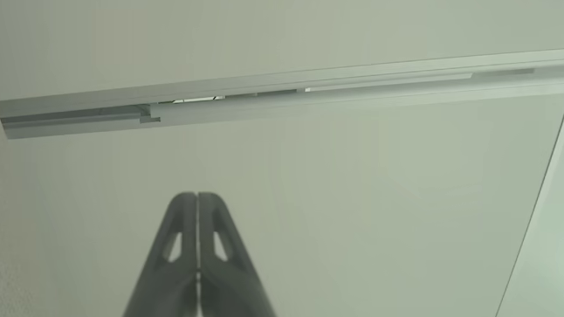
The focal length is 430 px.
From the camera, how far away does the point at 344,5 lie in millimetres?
713

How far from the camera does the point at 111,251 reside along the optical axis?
817mm

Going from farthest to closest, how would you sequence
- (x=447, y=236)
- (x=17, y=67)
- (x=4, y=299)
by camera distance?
1. (x=447, y=236)
2. (x=17, y=67)
3. (x=4, y=299)

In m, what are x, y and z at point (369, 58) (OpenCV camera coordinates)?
(0.144, -0.169, 0.766)

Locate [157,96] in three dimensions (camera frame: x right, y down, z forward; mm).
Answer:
(-208, -106, 702)

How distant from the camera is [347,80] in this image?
2.561 ft

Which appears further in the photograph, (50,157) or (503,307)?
(503,307)

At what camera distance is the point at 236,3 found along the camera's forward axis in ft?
2.185

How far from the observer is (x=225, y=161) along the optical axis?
0.795 metres

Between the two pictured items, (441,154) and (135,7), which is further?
(441,154)

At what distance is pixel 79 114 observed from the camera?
0.695 m

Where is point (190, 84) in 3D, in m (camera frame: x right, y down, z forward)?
(-0.152, -0.125, 0.705)

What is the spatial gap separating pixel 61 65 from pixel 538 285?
1.192m

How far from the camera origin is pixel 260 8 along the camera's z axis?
0.680m

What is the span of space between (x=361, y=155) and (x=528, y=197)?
1.351 ft

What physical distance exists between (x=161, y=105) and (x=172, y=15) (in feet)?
0.503

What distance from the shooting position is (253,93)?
75.8 cm

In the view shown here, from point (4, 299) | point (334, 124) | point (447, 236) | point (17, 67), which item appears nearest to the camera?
point (4, 299)

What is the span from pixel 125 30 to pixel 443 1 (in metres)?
0.514

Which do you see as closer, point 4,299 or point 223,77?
point 4,299

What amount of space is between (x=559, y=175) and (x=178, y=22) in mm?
850

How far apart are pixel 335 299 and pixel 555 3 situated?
70.8 cm

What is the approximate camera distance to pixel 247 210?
0.852 meters
